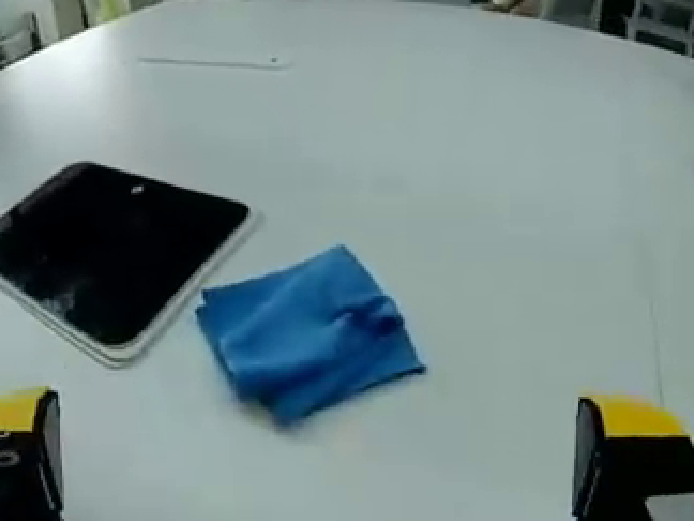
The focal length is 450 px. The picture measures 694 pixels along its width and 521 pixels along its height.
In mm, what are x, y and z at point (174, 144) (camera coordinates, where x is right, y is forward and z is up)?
(-177, 431, 118)

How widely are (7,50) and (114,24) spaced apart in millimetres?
4403

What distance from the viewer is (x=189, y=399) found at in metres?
0.22

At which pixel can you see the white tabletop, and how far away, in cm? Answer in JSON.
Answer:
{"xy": [485, 215], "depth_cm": 34.5}

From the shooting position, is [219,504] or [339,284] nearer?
[219,504]

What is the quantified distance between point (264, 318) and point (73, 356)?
0.12 m

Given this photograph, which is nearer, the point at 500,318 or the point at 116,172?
the point at 500,318

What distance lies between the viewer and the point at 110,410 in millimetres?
212

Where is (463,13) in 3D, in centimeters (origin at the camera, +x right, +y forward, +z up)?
(29.5, 93.9, 57.5)

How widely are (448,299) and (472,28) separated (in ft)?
2.45

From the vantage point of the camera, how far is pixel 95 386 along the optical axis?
0.22m

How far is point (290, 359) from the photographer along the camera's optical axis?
224mm

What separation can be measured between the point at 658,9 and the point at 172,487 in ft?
10.83

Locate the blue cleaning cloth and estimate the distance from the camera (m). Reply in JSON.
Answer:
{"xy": [309, 331], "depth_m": 0.241}

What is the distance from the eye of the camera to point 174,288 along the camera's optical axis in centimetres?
27.3

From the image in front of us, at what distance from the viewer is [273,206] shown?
351 mm

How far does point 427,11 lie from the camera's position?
938 mm

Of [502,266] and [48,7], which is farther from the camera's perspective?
[48,7]

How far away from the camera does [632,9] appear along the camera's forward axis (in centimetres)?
216.6

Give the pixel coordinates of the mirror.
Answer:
(110, 249)
